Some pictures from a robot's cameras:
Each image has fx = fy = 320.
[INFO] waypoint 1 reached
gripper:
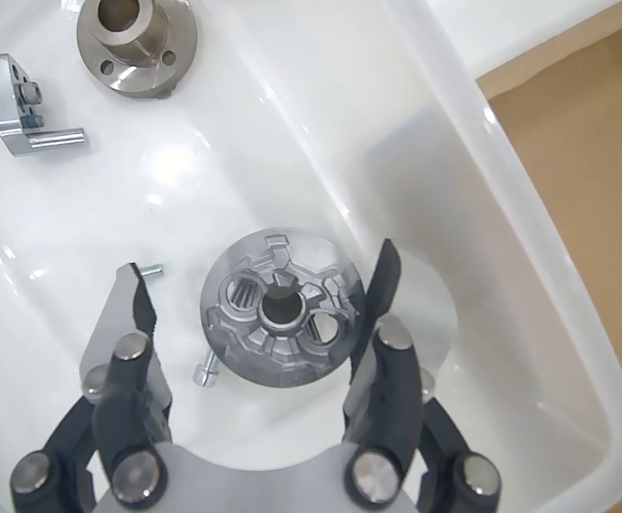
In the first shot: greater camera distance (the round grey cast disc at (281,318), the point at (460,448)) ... round grey cast disc at (281,318)
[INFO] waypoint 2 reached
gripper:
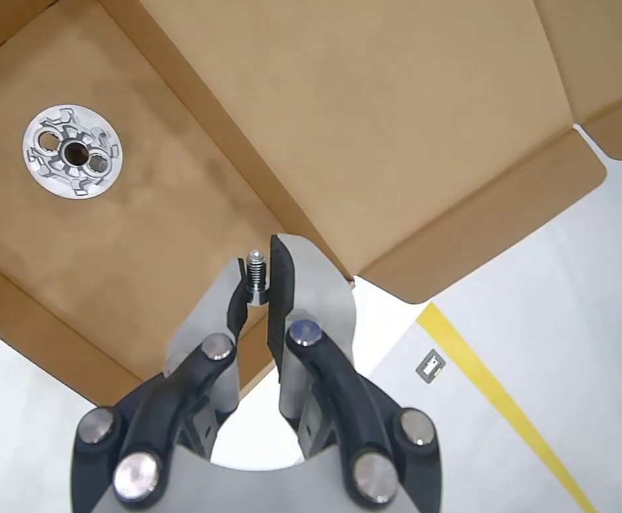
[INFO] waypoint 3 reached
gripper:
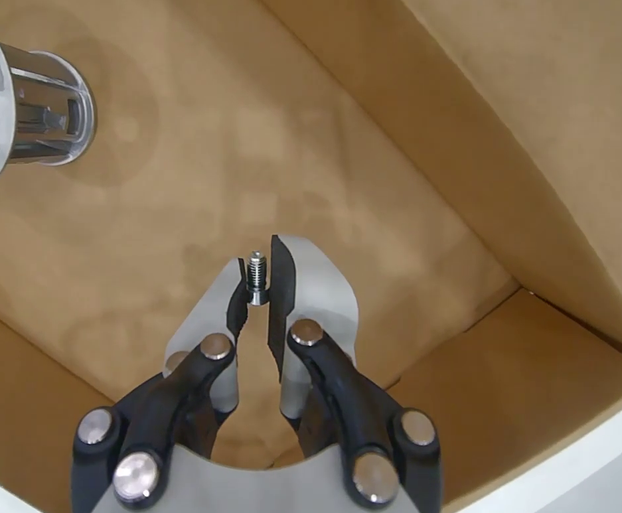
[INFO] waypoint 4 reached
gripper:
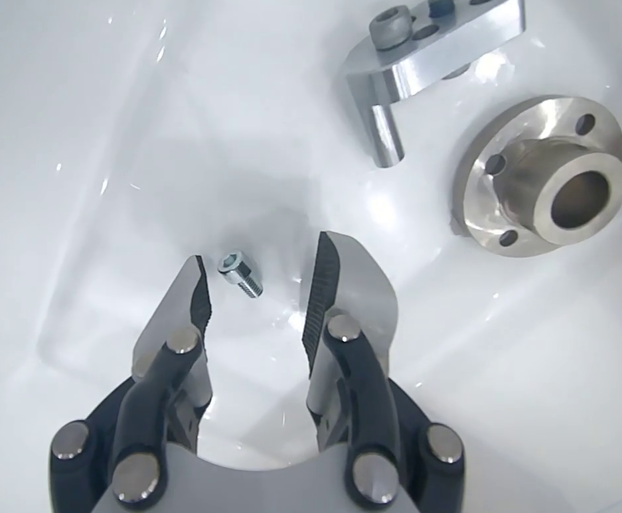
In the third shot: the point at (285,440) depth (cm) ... 18.8
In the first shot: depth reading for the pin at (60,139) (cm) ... 13.5
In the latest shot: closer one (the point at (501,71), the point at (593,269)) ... point at (501,71)
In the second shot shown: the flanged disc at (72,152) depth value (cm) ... 18.0
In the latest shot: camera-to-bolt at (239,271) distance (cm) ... 12.5
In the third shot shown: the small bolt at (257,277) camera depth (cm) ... 11.4
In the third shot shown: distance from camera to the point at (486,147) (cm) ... 7.8
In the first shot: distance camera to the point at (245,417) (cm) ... 17.5
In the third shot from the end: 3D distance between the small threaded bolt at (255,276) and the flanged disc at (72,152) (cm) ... 16.2
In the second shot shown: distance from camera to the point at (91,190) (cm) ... 19.1
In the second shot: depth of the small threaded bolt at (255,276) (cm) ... 11.5
